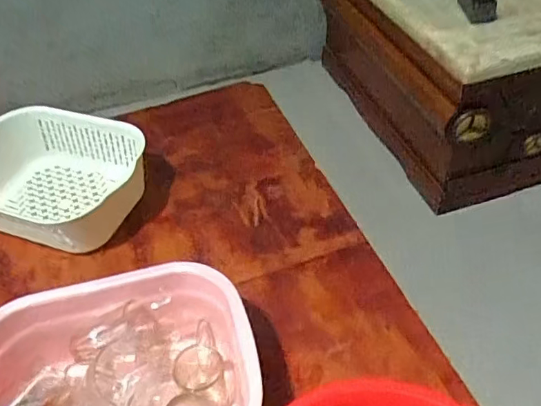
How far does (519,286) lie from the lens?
1.644 meters

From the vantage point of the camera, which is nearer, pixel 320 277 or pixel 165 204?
pixel 320 277

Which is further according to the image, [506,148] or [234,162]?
[506,148]

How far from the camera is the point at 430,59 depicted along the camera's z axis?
1.078 meters

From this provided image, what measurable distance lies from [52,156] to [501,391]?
153.0 centimetres

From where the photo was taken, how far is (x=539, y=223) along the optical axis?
156.4 centimetres

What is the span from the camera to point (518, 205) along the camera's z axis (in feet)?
4.997

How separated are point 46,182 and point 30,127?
0.094 metres

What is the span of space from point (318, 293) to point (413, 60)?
61.7 cm

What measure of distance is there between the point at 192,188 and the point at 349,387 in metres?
0.433

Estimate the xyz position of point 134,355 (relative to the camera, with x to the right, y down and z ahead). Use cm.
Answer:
(-15.3, 17.2, 59.3)

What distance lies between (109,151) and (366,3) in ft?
2.440

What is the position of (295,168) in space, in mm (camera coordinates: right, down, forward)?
(41, -57, 863)

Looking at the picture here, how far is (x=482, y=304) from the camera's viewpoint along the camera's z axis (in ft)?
5.400

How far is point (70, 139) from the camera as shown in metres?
0.869

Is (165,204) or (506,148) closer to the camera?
(165,204)

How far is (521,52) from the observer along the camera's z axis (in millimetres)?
1139

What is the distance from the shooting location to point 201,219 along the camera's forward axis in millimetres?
808

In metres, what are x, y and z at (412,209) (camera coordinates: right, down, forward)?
(0.415, 0.019, 1.559)

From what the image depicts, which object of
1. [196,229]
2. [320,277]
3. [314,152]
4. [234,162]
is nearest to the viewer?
[320,277]

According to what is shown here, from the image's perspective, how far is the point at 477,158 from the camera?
1.375 m

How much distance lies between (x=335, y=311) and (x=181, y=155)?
1.264ft

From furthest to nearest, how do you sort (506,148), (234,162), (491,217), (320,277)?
(491,217) > (506,148) > (234,162) > (320,277)
